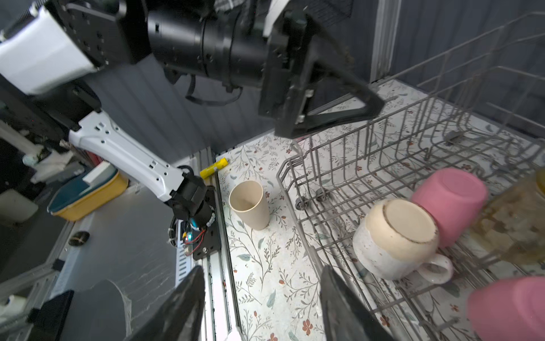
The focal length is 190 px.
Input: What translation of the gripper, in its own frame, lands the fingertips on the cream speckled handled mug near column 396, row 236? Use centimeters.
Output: Shift 17.8 centimeters right, 10.2 centimeters down and 12.1 centimeters forward.
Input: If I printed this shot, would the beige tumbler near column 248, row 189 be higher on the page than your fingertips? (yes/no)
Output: Yes.
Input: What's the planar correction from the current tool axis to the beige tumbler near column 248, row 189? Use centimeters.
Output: The sideways and vertical offset from the gripper's axis to the beige tumbler near column 248, row 189 is 2.8 centimeters left and 16.1 centimeters down.
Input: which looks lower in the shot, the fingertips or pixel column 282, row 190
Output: The fingertips are lower in the shot.
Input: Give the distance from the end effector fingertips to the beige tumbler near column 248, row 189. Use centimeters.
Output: Estimated at 35.5 centimeters.
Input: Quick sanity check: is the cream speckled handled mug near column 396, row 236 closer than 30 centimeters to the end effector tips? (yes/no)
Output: Yes.
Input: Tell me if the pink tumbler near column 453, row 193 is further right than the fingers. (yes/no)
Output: Yes.
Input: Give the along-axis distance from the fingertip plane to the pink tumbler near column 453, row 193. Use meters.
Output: Approx. 0.147 meters.
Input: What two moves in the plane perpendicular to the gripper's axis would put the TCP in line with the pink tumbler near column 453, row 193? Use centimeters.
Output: Aligning the claw with the pink tumbler near column 453, row 193 in the gripper frame takes 25.7 centimeters right and 5.8 centimeters down.
